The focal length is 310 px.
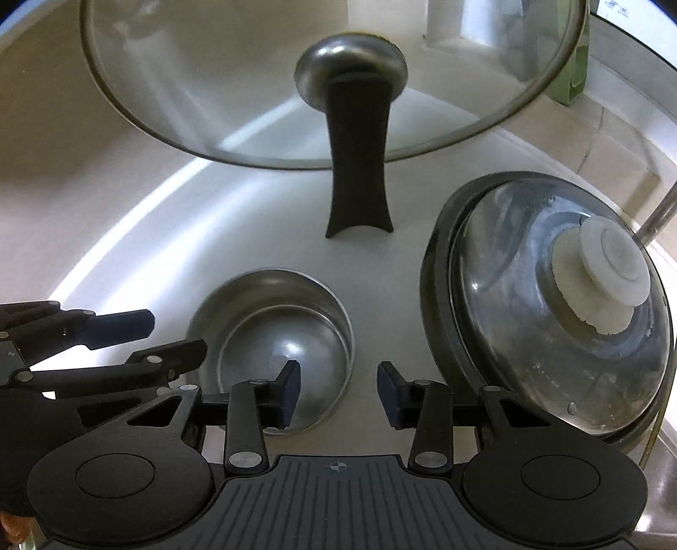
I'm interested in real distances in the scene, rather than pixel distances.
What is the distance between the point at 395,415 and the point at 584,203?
0.176 metres

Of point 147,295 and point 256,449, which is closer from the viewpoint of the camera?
point 256,449

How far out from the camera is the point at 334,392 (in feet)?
0.711

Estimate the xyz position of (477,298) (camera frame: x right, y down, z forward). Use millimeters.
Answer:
(69, 3, 139)

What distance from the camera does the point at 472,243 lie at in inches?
6.02

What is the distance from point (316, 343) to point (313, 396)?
0.040m

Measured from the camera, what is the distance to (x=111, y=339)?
145 mm

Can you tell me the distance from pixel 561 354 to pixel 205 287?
0.266m

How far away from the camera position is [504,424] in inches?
2.54

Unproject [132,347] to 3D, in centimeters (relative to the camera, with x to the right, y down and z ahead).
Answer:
(-18.1, 5.1, 24.4)

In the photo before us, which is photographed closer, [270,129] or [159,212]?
[159,212]

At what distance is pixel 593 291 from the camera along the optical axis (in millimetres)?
116

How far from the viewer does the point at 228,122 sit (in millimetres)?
265

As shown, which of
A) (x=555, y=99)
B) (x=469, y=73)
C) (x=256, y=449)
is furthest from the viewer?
(x=469, y=73)

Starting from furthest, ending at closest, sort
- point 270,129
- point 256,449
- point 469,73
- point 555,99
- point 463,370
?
point 270,129
point 469,73
point 555,99
point 463,370
point 256,449

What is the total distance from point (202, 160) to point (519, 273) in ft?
0.921

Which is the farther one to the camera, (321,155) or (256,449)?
(321,155)

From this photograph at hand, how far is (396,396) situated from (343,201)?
0.555ft

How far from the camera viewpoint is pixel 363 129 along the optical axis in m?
0.162

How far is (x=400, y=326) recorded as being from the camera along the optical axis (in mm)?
234

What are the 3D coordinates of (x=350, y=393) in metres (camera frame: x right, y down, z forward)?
(0.013, 0.072, 0.215)

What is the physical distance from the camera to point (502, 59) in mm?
202

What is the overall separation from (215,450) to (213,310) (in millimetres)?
99
